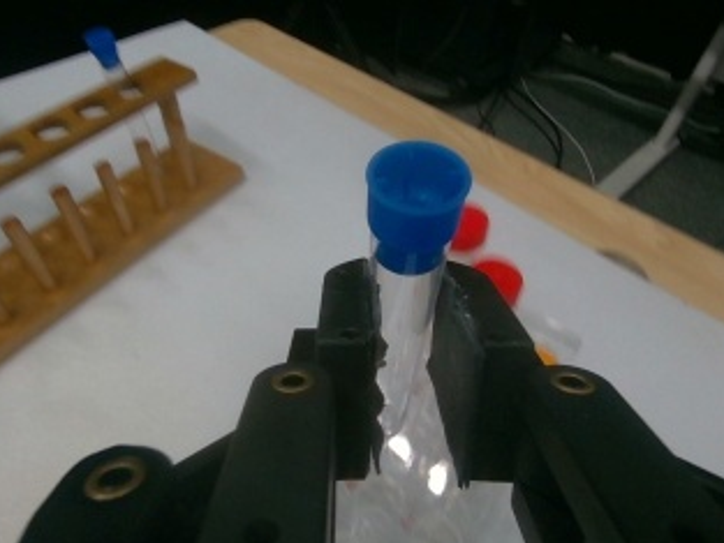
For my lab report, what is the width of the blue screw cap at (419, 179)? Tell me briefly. It's about 1.2 centimeters across.
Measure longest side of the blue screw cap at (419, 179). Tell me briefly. It comes to about 1.9 centimeters.
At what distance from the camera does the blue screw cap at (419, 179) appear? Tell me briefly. Somewhere near 6.6 centimeters.
